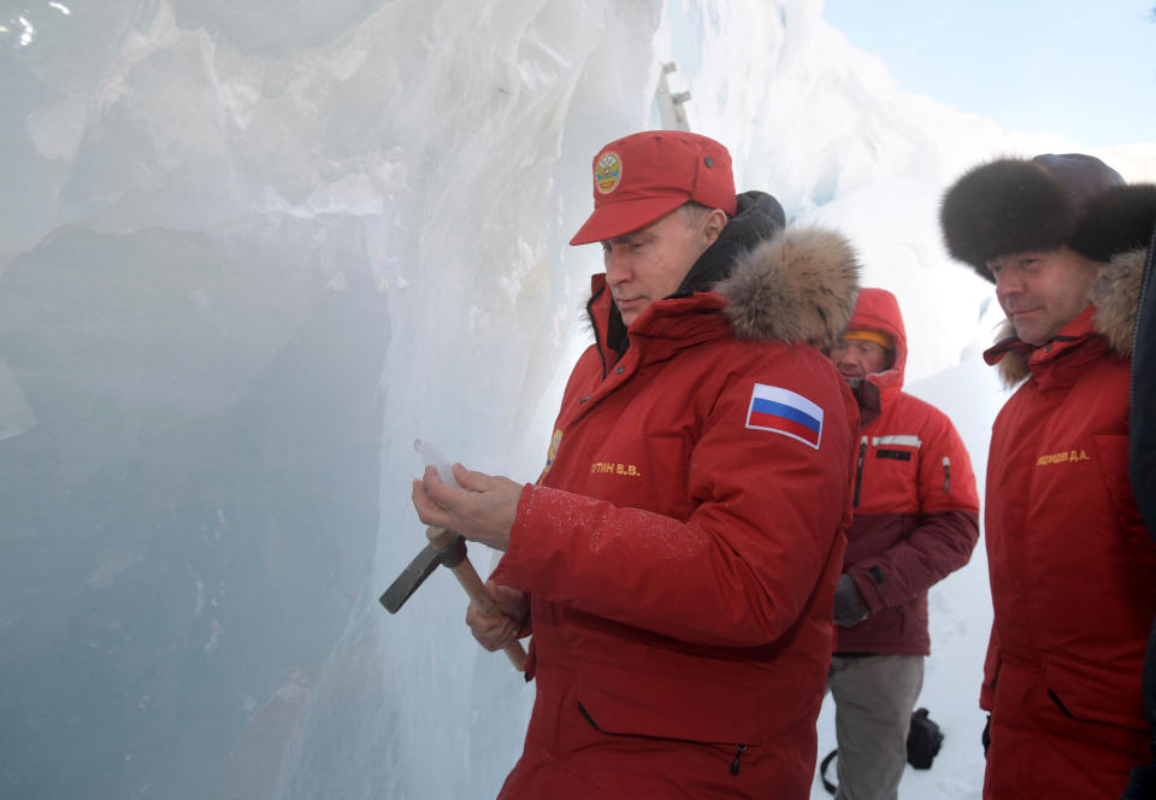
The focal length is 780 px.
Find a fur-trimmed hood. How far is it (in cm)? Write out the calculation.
Pixel: (1104, 317)
Endpoints: (998, 369), (1143, 275)
Size in the image = √((1143 − 998)² + (369 − 275)²) = 173 px
Actual size ≈ 26.0 cm
Distance from the camera = focal length × actual size ÷ size in the image = 780 × 26.0 ÷ 173 = 117.2 cm
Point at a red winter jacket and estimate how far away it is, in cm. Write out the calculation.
Pixel: (904, 501)
Endpoints: (894, 295), (904, 653)
Size in the image = √((904 − 894)² + (653 − 295)²) = 358 px
Actual size ≈ 87.9 cm
Distance from the camera = focal length × actual size ÷ size in the image = 780 × 87.9 ÷ 358 = 191.5 cm
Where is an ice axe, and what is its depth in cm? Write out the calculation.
Pixel: (460, 569)
Endpoints: (417, 556), (525, 651)
Size in the image = √((525 − 417)² + (651 − 556)²) = 144 px
Actual size ≈ 22.9 cm
Distance from the camera = focal length × actual size ÷ size in the image = 780 × 22.9 ÷ 144 = 124.0 cm
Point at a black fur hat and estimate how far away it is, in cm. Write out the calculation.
Pixel: (1024, 206)
Endpoints: (944, 228), (1122, 180)
Size in the image = √((1122 − 944)² + (228 − 180)²) = 184 px
Actual size ≈ 33.4 cm
Distance from the camera = focal length × actual size ÷ size in the image = 780 × 33.4 ÷ 184 = 141.6 cm
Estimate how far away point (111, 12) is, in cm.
143.5
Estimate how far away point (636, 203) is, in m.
1.148
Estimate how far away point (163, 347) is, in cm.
154.0
